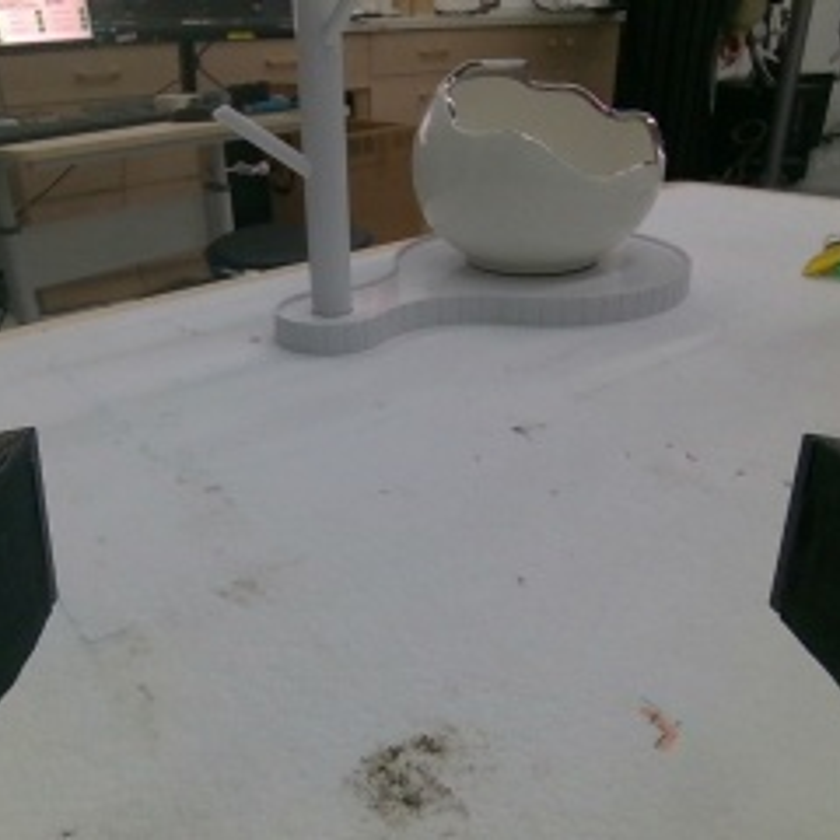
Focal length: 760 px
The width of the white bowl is 12.4 centimeters.
